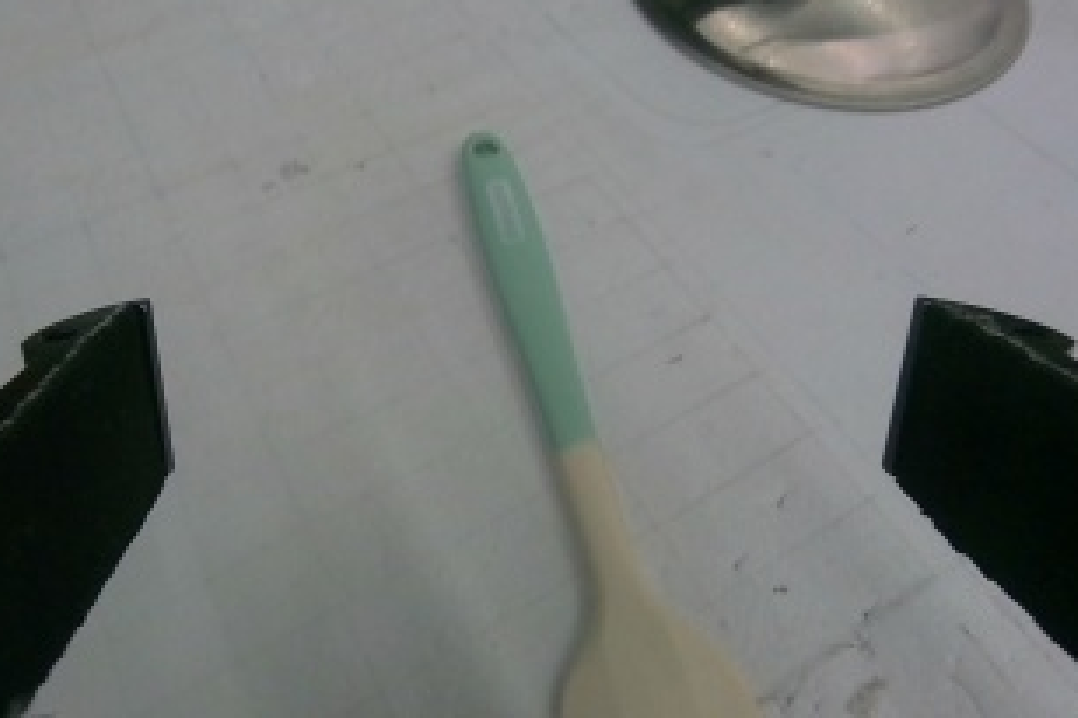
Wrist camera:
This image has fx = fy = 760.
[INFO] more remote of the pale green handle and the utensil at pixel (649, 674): pale green handle
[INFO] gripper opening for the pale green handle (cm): 1.6
